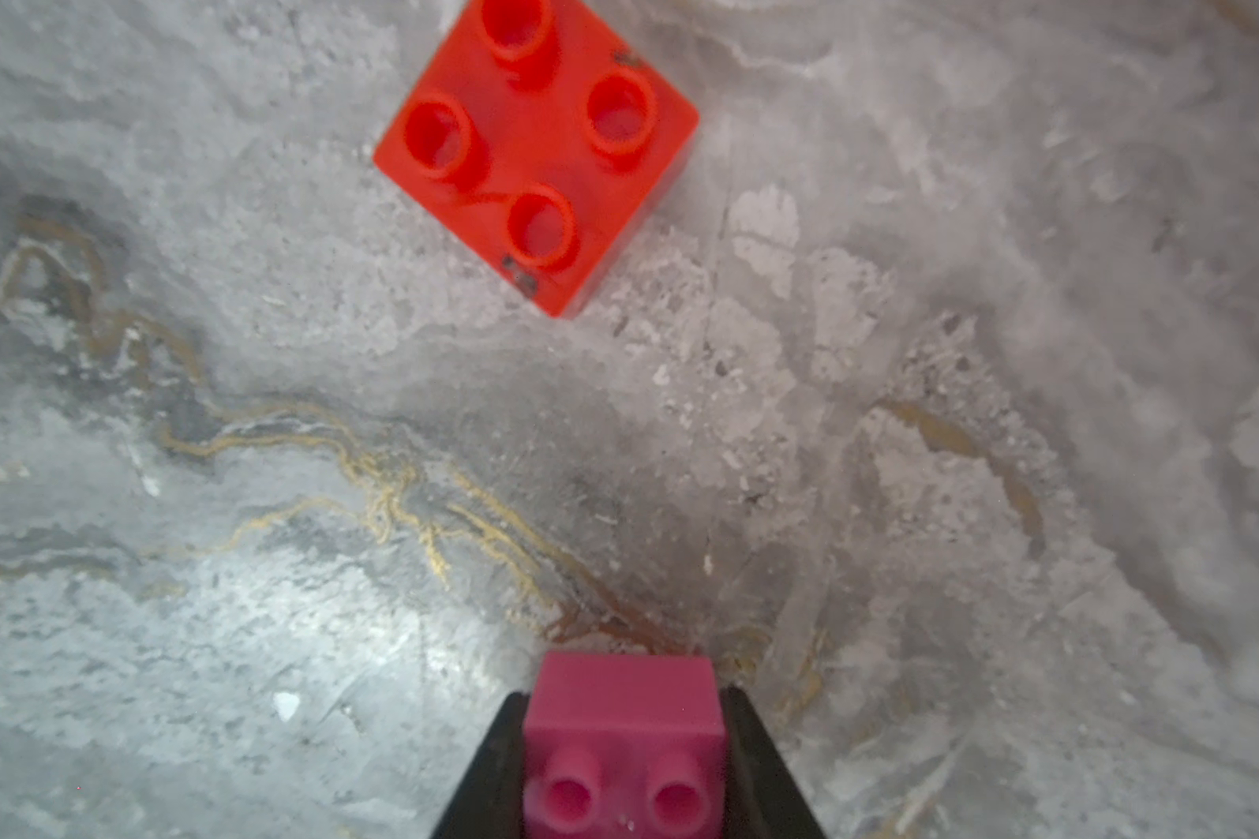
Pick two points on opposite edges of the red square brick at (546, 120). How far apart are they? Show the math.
True size ≈ 3.3 cm
Edge pixels: (450, 230), (620, 38)
Apparent size = sqrt((620 - 450)^2 + (230 - 38)^2) = 256 px
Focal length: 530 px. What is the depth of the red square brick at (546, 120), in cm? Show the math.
Depth = focal length * true size / apparent size = 530 * 3.3 / 256 = 6.8 cm
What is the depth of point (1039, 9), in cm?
8.4
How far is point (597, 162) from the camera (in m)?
0.071
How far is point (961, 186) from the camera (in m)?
0.088
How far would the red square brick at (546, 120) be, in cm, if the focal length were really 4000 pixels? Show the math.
Depth = focal length * true size / apparent size = 4000 * 3.3 / 256 = 51.6 cm
